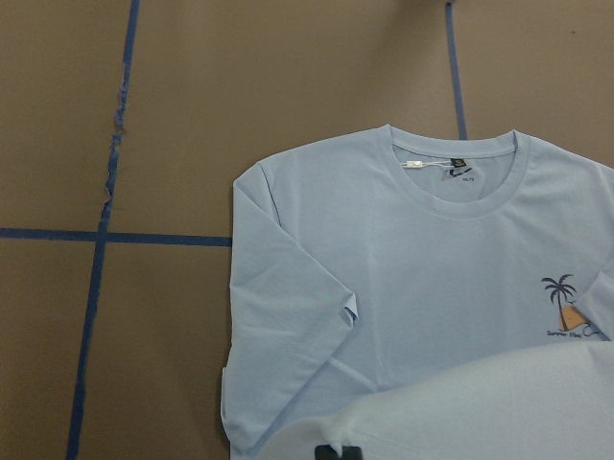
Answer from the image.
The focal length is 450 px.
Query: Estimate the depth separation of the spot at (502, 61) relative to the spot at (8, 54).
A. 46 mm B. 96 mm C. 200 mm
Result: B
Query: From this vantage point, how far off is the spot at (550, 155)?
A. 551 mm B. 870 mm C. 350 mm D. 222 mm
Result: A
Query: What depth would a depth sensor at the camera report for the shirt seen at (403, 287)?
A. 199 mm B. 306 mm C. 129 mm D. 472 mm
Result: D
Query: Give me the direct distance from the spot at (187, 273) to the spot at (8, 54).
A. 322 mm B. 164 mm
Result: A
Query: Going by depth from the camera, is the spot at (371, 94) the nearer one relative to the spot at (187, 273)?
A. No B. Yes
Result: A
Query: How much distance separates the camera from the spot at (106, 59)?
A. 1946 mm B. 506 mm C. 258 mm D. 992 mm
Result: B
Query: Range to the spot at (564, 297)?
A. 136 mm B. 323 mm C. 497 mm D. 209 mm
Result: C
